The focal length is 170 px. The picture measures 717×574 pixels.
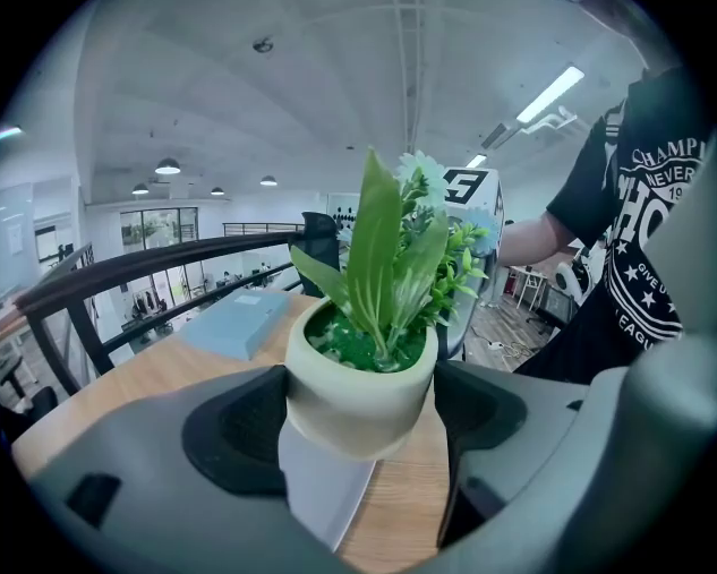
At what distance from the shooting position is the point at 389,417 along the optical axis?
0.219 ft

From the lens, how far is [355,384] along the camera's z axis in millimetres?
64

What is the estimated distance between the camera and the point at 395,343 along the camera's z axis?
84 mm

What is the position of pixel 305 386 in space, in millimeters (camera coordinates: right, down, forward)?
(-24, 45, 69)

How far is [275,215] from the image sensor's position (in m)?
5.41

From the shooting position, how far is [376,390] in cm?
6.3

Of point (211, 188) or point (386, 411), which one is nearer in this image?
point (386, 411)

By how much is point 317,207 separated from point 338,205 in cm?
109.0

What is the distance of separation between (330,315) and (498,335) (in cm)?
264.5

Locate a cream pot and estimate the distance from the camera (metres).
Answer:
[359, 387], 0.064 metres

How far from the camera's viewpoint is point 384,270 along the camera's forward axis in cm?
7.4

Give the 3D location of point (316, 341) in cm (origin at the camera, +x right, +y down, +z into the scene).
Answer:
(-2.1, 2.8, 8.4)

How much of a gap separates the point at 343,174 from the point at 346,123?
1.74 meters

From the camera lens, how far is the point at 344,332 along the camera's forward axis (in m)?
0.09

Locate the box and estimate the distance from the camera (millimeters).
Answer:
[238, 319], 446 millimeters

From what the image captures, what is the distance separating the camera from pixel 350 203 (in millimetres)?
6056

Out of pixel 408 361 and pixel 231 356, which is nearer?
pixel 408 361

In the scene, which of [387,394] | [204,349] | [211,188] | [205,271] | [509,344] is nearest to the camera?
[387,394]

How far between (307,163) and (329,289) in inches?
238.80
